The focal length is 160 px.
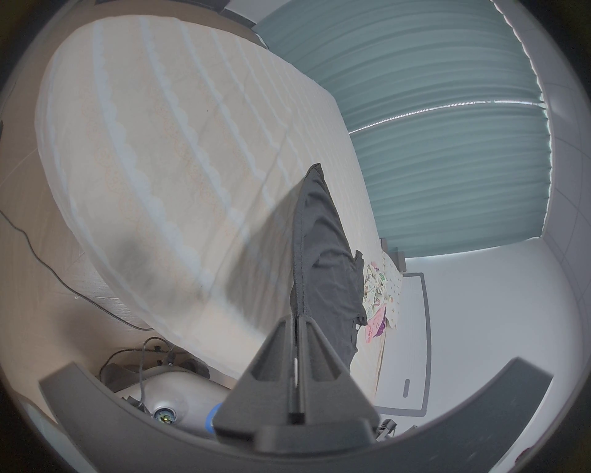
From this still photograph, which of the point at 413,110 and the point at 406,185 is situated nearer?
the point at 413,110

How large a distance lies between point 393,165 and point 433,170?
42.2cm

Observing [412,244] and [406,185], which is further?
[412,244]

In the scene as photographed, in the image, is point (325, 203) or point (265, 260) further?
point (325, 203)

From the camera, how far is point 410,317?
4.076 feet

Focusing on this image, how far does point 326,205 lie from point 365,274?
1.774 ft

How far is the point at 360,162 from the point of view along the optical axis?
4.981 ft

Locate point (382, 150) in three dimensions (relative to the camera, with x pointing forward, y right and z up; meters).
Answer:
(1.347, 0.864, 0.855)

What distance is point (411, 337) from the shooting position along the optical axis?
1.093 metres

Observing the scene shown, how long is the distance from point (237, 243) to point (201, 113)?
0.583 ft

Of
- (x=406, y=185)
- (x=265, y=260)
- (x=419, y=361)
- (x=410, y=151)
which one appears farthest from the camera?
(x=406, y=185)

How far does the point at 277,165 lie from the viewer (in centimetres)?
27.9

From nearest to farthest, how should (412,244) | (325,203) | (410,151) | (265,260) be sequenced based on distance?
(265,260) < (325,203) < (410,151) < (412,244)

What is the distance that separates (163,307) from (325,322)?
0.332 metres

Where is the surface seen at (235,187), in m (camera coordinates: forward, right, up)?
(0.198, -0.078, 0.064)

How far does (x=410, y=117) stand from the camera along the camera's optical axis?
1038mm

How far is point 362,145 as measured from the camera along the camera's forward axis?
4.613 ft

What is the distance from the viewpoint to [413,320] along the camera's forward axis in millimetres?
1204

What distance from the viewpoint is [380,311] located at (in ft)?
2.369

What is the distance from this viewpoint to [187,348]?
0.144m

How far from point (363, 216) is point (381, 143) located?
0.991 metres

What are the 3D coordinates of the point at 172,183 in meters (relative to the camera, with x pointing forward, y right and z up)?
(0.131, -0.122, 0.053)

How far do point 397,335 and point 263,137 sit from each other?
5.696 feet
